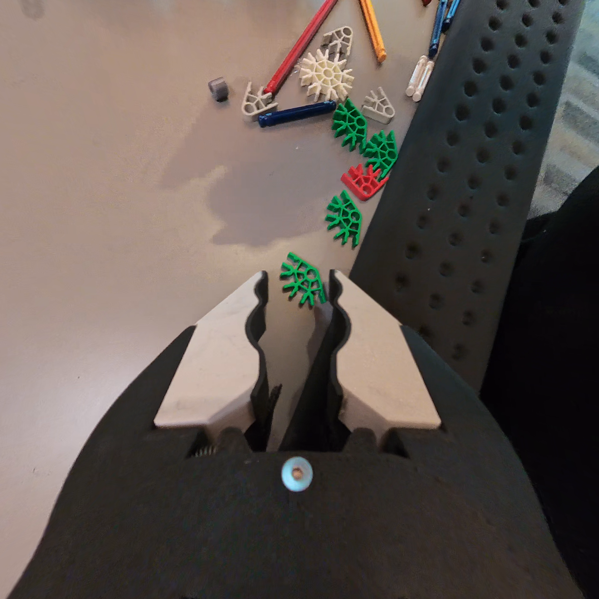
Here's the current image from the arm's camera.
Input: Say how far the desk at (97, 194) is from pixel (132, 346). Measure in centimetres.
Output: 8.9 cm
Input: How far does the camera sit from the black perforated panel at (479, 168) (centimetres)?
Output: 16.8 cm
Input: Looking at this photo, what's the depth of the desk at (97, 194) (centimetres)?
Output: 14.3 cm
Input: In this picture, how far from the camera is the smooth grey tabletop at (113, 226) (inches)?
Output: 5.6 in
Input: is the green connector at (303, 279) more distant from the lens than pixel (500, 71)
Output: no
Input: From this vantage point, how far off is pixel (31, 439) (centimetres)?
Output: 12.4 cm
